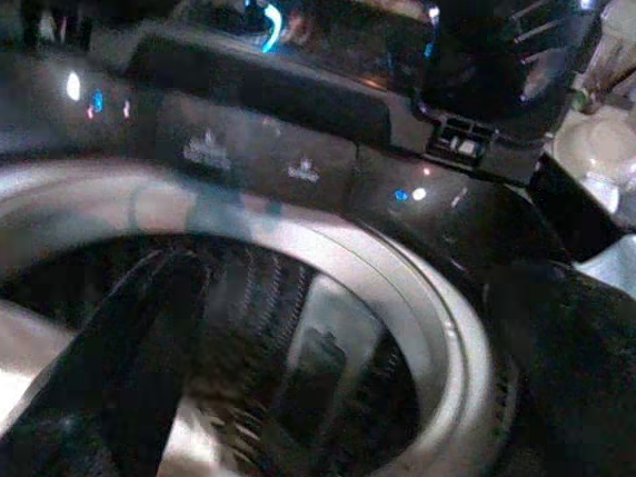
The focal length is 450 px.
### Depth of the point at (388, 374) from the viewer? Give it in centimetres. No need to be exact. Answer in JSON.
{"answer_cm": 48}

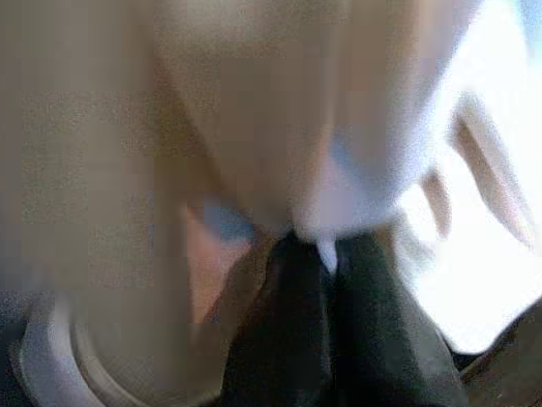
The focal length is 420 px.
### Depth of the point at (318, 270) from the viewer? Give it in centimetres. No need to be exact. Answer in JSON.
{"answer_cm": 7}

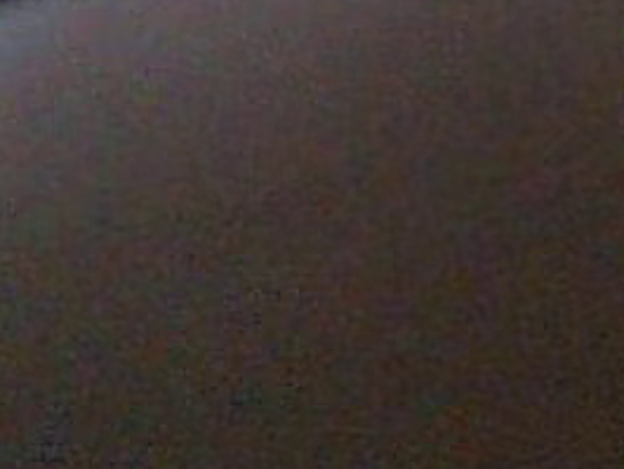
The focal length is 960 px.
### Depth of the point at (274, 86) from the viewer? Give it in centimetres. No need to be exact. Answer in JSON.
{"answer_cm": 8}

